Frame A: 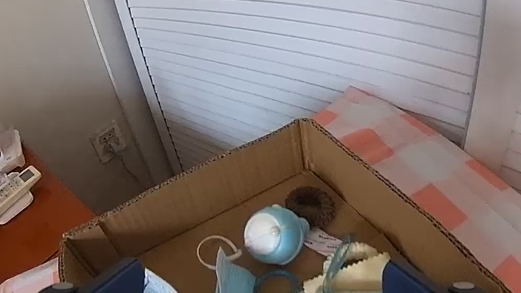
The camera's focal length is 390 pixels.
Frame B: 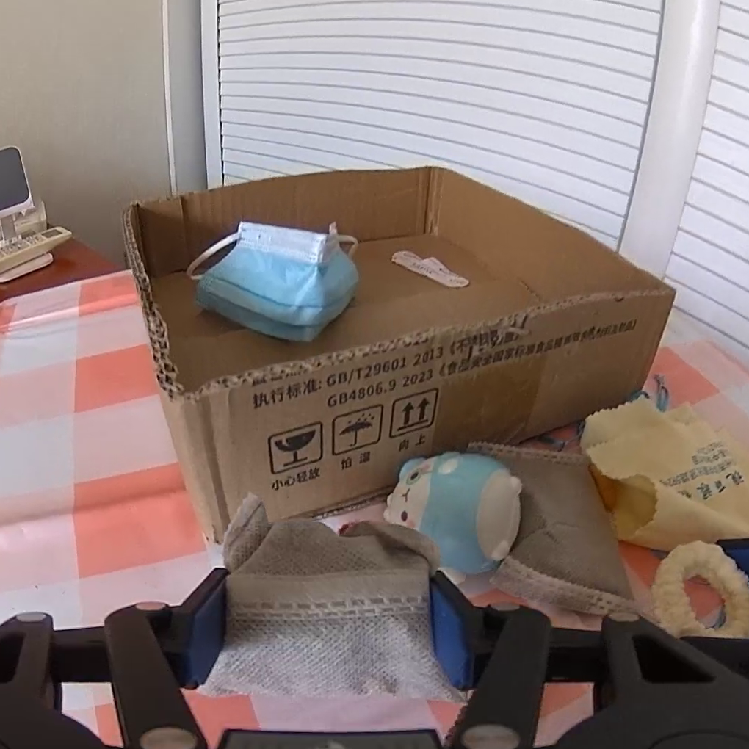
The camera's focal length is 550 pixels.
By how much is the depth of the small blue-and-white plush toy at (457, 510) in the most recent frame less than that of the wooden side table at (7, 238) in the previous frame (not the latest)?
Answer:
11.7 inches.
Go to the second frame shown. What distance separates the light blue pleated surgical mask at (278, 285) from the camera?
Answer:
Around 10.8 inches.
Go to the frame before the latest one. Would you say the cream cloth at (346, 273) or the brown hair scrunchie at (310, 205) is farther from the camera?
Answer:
The brown hair scrunchie.
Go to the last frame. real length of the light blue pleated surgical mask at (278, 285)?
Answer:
Around 3.7 inches.
